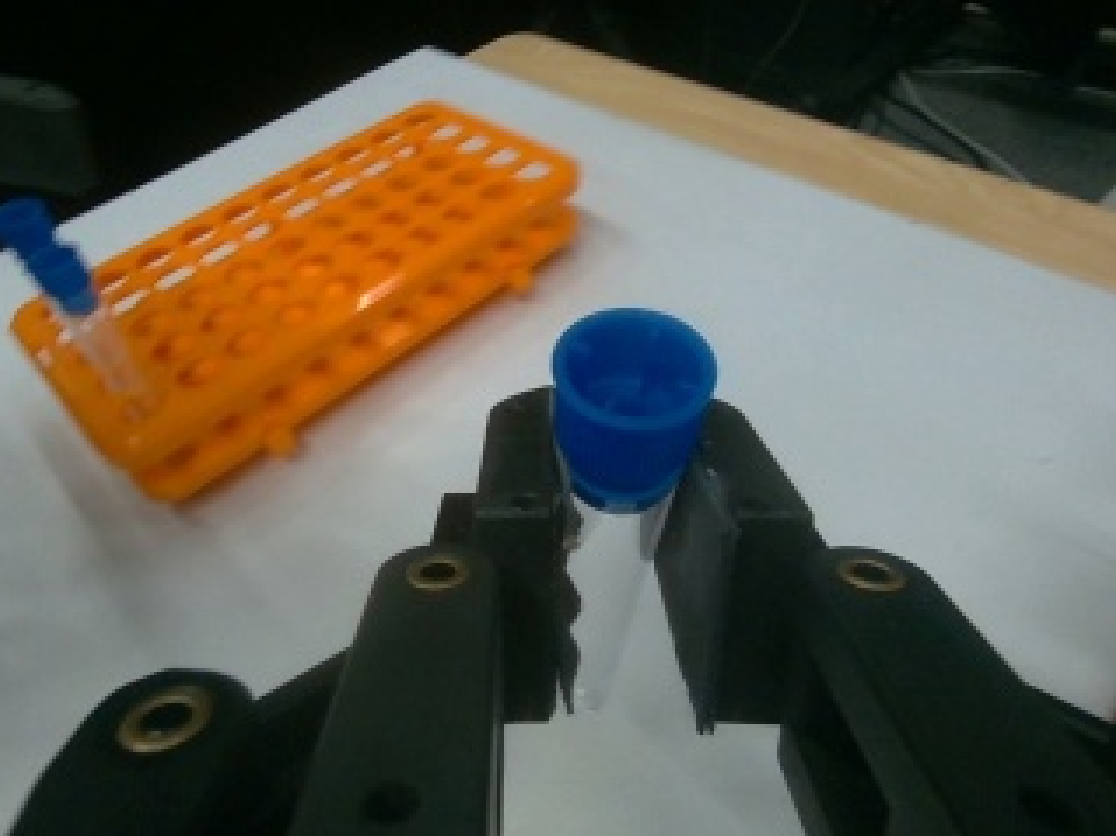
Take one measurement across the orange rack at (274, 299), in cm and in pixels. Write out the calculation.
True size ≈ 23.8 cm
Edges: (77, 420), (566, 162)
Apparent size = √((566 − 77)² + (420 − 162)²) = 553 px
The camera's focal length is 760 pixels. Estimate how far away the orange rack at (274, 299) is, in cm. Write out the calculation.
Depth = focal length × true size / apparent size = 760 × 23.8 / 553 = 32.7 cm
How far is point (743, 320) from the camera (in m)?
0.35
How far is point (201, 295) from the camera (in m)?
0.33
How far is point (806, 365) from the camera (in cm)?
32.6
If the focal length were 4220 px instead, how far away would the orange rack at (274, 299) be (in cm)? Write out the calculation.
Depth = focal length × true size / apparent size = 4220 × 23.8 / 553 = 181.6 cm
